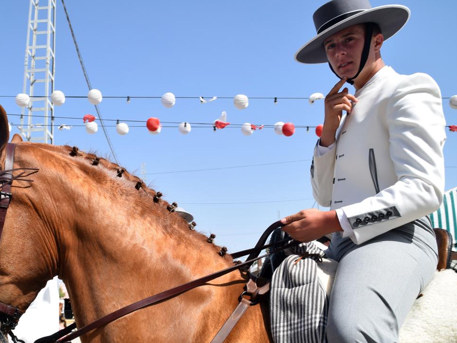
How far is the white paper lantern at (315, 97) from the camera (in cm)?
995.3
